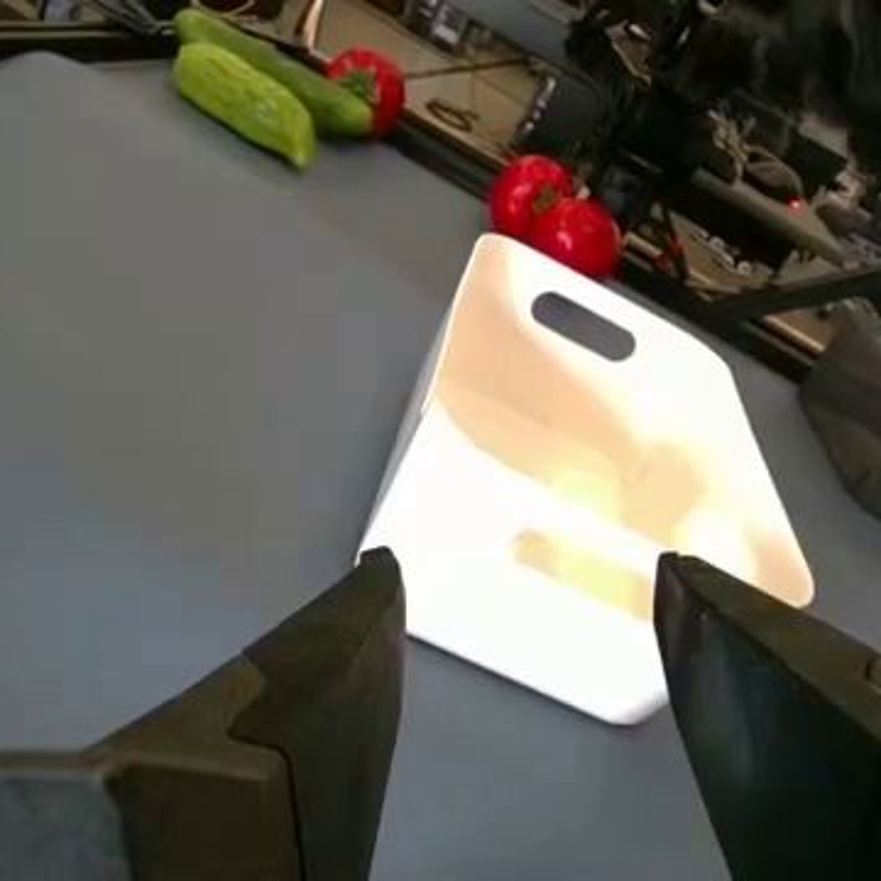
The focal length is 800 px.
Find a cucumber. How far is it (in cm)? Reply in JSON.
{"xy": [228, 89], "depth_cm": 54.3}
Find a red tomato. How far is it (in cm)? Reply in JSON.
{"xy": [365, 72], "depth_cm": 67.6}
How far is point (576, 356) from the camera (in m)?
0.399
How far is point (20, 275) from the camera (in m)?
0.319
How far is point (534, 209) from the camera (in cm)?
61.4
